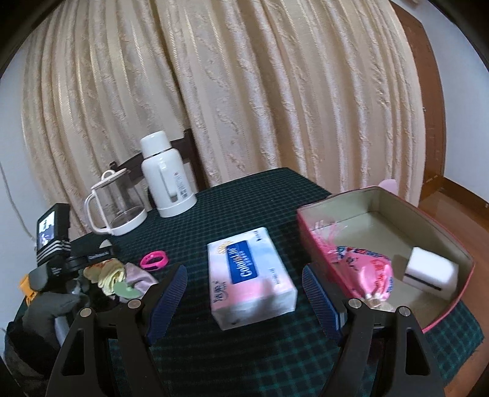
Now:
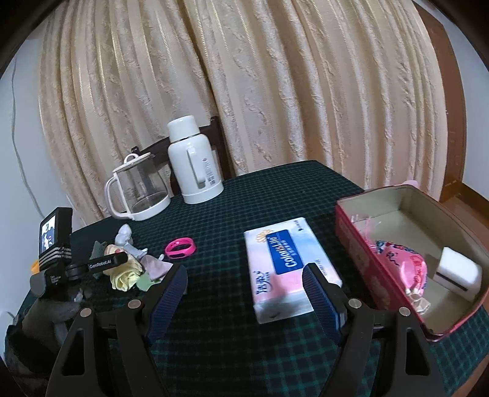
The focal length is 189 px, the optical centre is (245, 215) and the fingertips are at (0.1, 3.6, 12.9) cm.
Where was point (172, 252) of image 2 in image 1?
[147, 265]
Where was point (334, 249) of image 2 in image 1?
[297, 257]
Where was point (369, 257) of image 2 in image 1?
[325, 264]
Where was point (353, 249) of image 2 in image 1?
[314, 257]
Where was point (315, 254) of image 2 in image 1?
[271, 263]
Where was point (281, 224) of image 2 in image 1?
[241, 235]
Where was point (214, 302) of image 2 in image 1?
[183, 311]
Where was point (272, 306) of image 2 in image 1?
[229, 313]
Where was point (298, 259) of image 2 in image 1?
[253, 268]
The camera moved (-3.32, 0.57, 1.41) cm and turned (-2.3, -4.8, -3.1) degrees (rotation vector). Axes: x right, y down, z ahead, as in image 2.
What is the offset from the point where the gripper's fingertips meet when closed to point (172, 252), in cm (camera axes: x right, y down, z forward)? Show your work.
In image 1: (147, 265)
Lens distortion: too large to triangulate
Depth ≈ 32.4 cm
Right of the camera ≈ -13.4 cm
Down from the camera ≈ 6.8 cm
Offset = (right, down, depth) - fingertips = (-13.4, 6.8, 32.4) - (0.1, 3.6, 12.9) = (-13.5, 3.2, 19.5) cm
Would closing now pinch that exact spot? no
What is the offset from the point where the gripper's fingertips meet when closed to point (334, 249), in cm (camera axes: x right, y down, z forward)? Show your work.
In image 1: (297, 257)
Lens distortion: too large to triangulate
Depth ≈ 25.7 cm
Right of the camera ≈ 13.3 cm
Down from the camera ≈ 5.1 cm
Offset = (right, down, depth) - fingertips = (13.3, 5.1, 25.7) - (0.1, 3.6, 12.9) = (13.2, 1.5, 12.8) cm
Would closing now pinch that exact spot? no
